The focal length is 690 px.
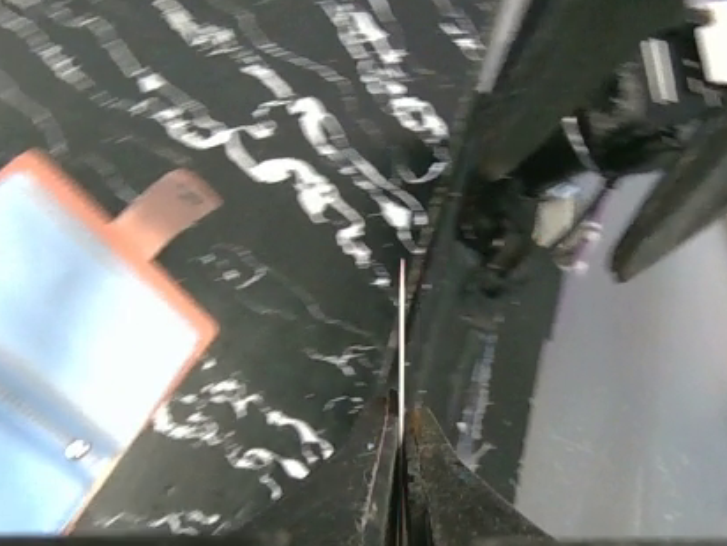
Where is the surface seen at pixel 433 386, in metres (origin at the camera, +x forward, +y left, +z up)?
(0.404, -0.041, -0.067)

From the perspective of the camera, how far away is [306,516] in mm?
84

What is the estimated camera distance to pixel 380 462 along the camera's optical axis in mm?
106

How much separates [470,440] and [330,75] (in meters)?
0.229

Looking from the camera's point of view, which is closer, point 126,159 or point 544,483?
point 126,159

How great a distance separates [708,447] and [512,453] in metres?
0.324

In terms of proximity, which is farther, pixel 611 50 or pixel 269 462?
pixel 269 462

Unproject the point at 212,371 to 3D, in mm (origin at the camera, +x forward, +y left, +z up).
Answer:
(310, 67, -44)

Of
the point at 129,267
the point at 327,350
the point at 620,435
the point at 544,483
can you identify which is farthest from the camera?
the point at 620,435

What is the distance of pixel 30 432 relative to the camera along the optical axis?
24.7 centimetres

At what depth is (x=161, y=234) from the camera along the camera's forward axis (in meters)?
0.302

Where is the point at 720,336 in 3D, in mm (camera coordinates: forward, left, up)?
(721, -387, -68)

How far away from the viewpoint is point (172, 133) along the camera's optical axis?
1.076 ft

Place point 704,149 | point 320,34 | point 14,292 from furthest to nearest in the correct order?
1. point 320,34
2. point 14,292
3. point 704,149

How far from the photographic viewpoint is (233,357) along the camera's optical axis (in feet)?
1.049

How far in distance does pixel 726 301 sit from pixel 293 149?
1.945 feet

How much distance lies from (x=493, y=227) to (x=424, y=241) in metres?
0.062

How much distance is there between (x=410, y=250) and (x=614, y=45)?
259 mm

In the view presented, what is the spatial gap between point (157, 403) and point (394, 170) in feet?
0.683

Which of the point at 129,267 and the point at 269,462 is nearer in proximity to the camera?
the point at 129,267

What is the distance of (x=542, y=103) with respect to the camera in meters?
0.157

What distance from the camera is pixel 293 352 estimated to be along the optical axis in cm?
34.2

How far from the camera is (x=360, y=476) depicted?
9.9cm
